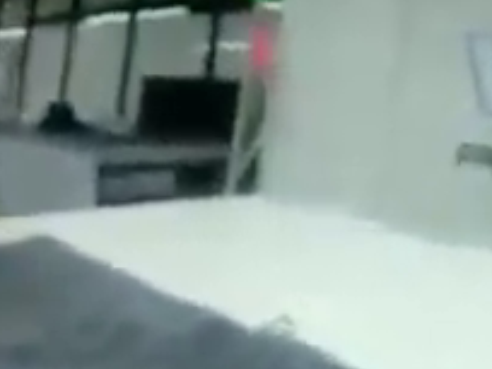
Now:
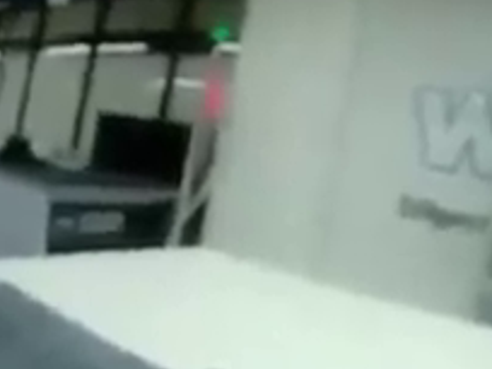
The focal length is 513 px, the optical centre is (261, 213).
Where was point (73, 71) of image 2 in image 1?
[114, 38]
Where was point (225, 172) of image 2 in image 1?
[276, 127]
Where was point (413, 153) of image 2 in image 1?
[469, 99]
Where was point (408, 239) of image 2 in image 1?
[469, 187]
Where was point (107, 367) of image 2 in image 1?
[162, 319]
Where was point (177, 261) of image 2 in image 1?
[233, 209]
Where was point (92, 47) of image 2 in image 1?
[132, 14]
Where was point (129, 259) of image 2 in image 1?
[181, 208]
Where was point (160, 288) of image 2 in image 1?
[218, 236]
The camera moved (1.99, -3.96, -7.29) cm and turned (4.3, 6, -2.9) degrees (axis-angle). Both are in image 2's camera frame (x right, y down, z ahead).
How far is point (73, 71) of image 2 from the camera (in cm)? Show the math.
In image 1: (114, 38)
Lens distortion: too large to triangulate
Depth by eye ≈ 460.0 cm
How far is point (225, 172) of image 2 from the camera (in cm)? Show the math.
In image 1: (276, 127)
Lens distortion: small
With the camera's turn undone = (276, 127) rotated by (-4.3, -6, 2.9) degrees = (226, 166)
Disparity in y = 166 - 172 = -6 px, too small to triangulate
Depth by eye ≈ 340.5 cm
